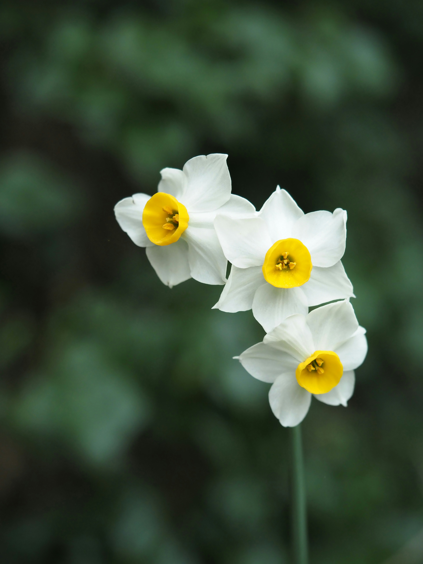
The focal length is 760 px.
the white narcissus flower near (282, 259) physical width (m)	0.032
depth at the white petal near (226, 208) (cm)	20.7
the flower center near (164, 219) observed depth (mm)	213
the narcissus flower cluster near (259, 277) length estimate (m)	0.078
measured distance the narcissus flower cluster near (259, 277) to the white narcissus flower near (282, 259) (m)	0.008
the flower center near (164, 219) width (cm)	1.5
